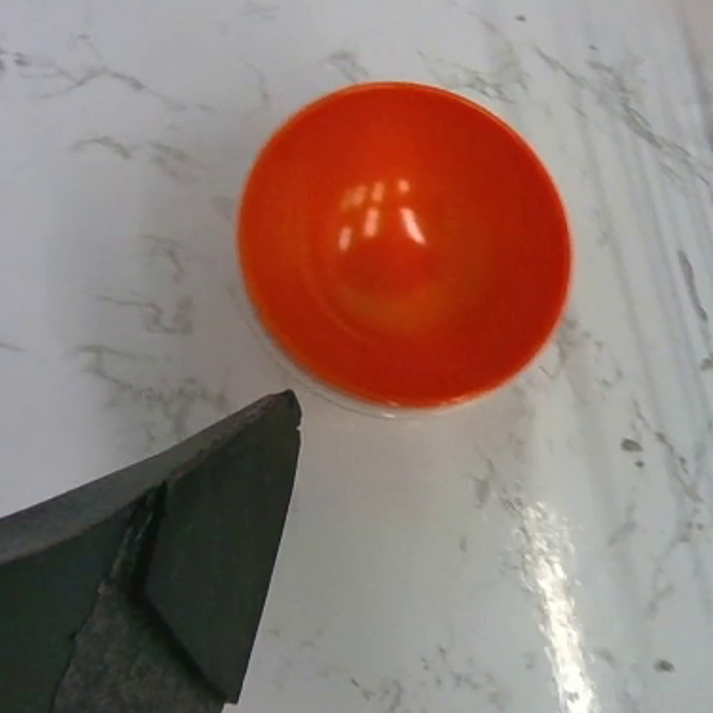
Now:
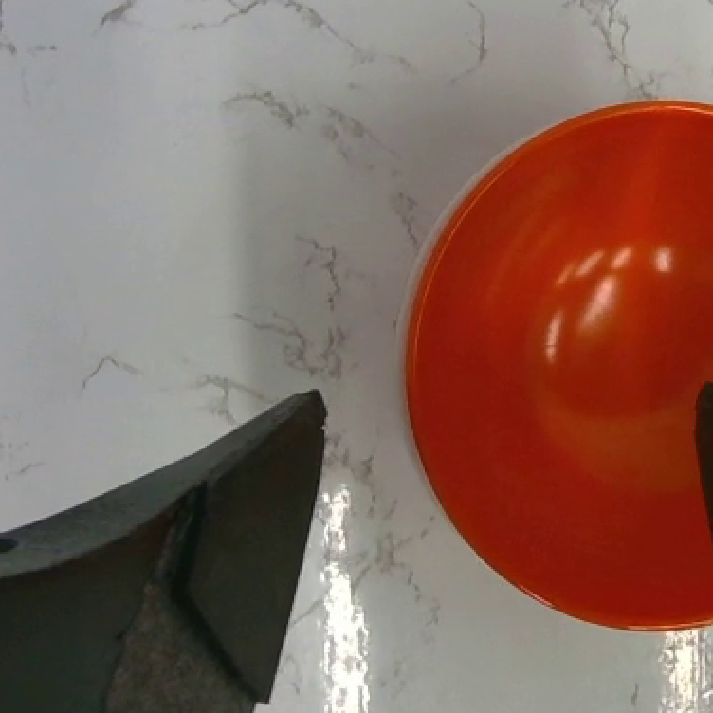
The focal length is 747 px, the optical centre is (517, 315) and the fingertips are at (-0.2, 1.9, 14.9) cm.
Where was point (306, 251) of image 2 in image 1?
[150, 245]
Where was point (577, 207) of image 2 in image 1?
[339, 160]
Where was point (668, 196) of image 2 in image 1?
[400, 146]
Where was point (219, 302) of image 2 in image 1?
[84, 289]
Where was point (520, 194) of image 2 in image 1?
[296, 154]
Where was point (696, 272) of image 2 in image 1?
[429, 196]
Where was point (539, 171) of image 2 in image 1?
[306, 137]
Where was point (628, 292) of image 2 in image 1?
[386, 216]
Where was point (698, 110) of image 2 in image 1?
[402, 84]
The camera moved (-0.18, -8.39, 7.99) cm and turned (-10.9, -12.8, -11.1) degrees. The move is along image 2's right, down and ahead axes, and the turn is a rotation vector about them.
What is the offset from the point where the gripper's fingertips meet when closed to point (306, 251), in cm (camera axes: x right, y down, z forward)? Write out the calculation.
In image 1: (150, 245)
Lens distortion: small
Without the rotation = (150, 245) rotated by (10.9, 12.8, 11.1) degrees = (360, 56)
Parallax in y = 56 − 251 = -195 px
Pixels from centre = 56 − 315 = -259 px
Depth = (focal length × move down − pixels from centre × move ahead) ÷ parallax = (747 × (-8.39) − (-259) × 7.99) ÷ (-195) = (-6267.33 − (-2069.41)) ÷ (-195) = -4197.92 ÷ (-195) = 21.5 cm
Right of the camera = (x − centre x) × depth ÷ focal length = (306 − 517) × 21.5 ÷ 747 = -6.1 cm
Down from the camera = (y − centre y) × depth ÷ focal length = (251 − 315) × 21.5 ÷ 747 = -1.8 cm
From the fingertips = (right, down, depth) − fingertips = (-6.1, -1.8, 21.5) − (-0.2, 1.9, 14.9) = (-5.9, -3.7, 6.6) cm
Between the fingers? no
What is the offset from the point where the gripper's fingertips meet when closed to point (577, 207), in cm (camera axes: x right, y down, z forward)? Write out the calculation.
In image 1: (339, 160)
Lens distortion: small
Without the rotation = (339, 160) rotated by (10.9, 12.8, 11.1) degrees = (551, -7)
Parallax in y = -7 − 207 = -214 px
Pixels from centre = -7 − 315 = -322 px
Depth = (focal length × move down − pixels from centre × move ahead) ÷ parallax = (747 × (-8.39) − (-322) × 7.99) ÷ (-214) = (-6267.33 − (-2572.78)) ÷ (-214) = -3694.55 ÷ (-214) = 17.3 cm
Right of the camera = (x − centre x) × depth ÷ focal length = (577 − 517) × 17.3 ÷ 747 = 1.4 cm
Down from the camera = (y − centre y) × depth ÷ focal length = (207 − 315) × 17.3 ÷ 747 = -2.5 cm
From the fingertips = (right, down, depth) − fingertips = (1.4, -2.5, 17.3) − (-0.2, 1.9, 14.9) = (1.6, -4.4, 2.4) cm
Between the fingers? no
